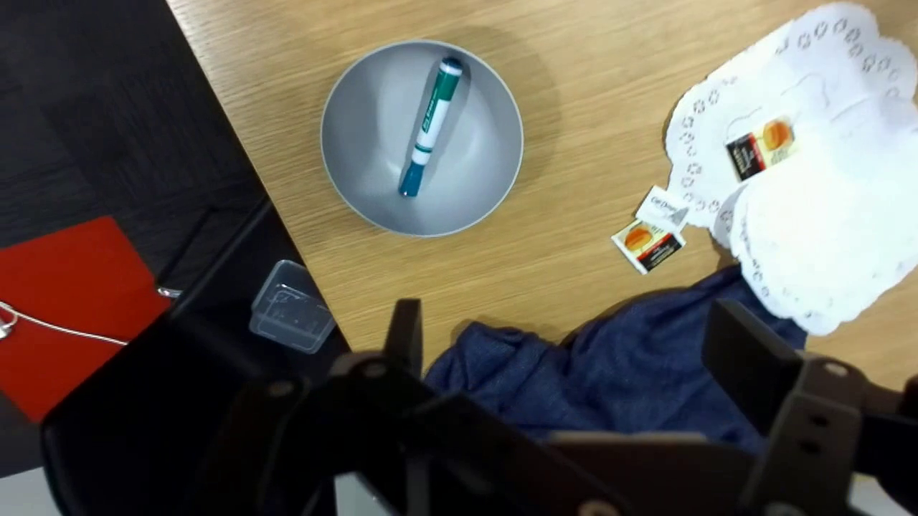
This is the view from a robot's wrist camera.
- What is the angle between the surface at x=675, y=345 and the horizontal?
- ~24 degrees
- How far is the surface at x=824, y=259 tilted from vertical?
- ~82 degrees
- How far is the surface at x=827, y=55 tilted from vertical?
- ~88 degrees
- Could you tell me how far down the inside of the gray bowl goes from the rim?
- ~0.06 m
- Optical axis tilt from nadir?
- ~29 degrees
